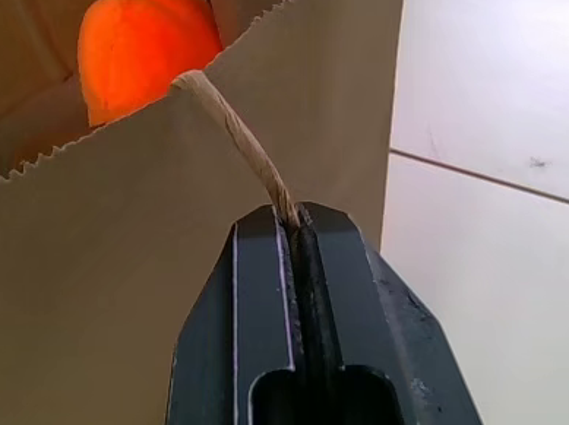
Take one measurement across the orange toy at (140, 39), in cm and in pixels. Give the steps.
True size ≈ 5.0 cm
Edge pixels: (78, 69), (210, 8)
Apparent size = sqrt((210 - 78)^2 + (69 - 8)^2) = 145 px
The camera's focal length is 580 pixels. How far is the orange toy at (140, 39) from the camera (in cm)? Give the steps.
Distance from the camera = focal length * true size / apparent size = 580 * 5.0 / 145 = 20.0 cm
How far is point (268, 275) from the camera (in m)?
0.07
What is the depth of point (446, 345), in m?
0.06
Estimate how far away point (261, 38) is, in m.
0.10
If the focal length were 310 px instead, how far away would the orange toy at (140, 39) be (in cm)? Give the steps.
Distance from the camera = focal length * true size / apparent size = 310 * 5.0 / 145 = 10.7 cm
